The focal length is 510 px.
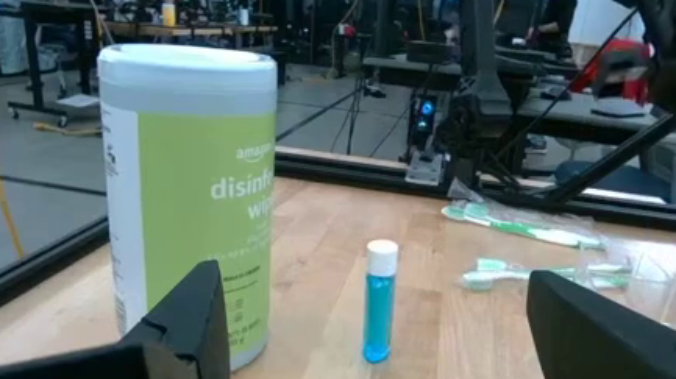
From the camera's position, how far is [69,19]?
4.07 m

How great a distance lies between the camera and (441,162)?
2.683 feet

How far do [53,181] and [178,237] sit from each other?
10.388 feet

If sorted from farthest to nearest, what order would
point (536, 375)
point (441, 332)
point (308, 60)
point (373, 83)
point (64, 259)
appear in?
point (308, 60)
point (373, 83)
point (64, 259)
point (441, 332)
point (536, 375)

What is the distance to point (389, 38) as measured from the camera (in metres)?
1.39

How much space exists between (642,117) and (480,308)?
1.06 meters

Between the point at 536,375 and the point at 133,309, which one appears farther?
the point at 536,375

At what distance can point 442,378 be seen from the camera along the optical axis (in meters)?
0.36

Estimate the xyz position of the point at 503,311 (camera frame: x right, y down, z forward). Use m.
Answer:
(0.154, 0.113, 0.456)

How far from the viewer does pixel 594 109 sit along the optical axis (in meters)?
1.30

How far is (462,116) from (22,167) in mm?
3316

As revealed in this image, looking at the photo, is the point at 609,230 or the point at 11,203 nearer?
the point at 609,230

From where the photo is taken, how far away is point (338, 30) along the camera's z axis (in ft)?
15.96

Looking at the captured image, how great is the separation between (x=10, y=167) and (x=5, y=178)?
0.694 feet

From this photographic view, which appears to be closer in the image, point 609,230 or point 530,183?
point 609,230

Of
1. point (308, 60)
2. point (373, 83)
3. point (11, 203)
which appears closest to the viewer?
point (373, 83)

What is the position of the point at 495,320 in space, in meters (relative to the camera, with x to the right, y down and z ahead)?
(0.142, 0.118, 0.441)

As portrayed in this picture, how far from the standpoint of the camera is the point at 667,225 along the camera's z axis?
0.69m

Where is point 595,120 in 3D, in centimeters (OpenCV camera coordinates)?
(64.1, -17.1, 121.0)

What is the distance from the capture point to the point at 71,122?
433.3 centimetres

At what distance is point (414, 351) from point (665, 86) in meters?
0.32

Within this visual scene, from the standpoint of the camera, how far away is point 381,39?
4.549 feet

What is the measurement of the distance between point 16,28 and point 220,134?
597.1 cm
